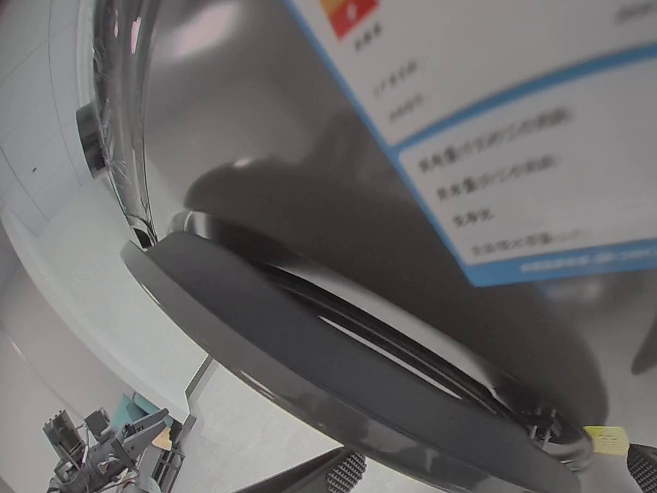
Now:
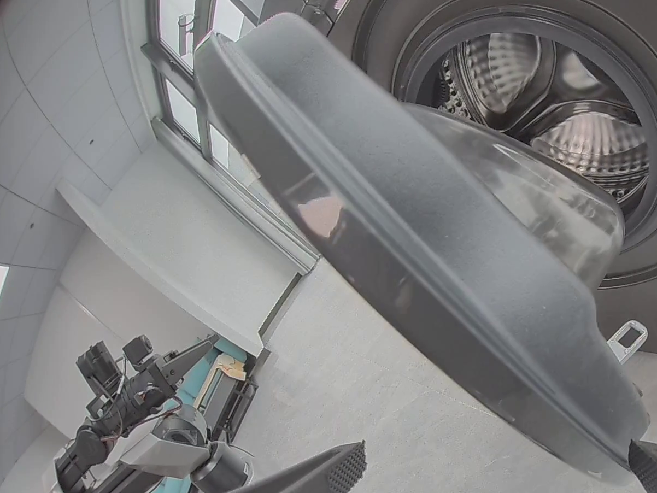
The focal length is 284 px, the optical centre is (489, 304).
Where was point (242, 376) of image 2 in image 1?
[168, 445]
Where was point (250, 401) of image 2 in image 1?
[177, 473]
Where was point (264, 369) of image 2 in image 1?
[190, 437]
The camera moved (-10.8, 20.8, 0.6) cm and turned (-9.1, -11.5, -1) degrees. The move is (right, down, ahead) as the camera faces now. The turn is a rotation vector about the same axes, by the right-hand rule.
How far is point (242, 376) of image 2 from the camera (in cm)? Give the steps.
In image 1: (168, 445)
Lens distortion: too large to triangulate
Depth by eye ~ 211.6 cm
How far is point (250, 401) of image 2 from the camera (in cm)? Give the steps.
In image 1: (177, 473)
Lens distortion: too large to triangulate
Depth by eye ~ 204.3 cm
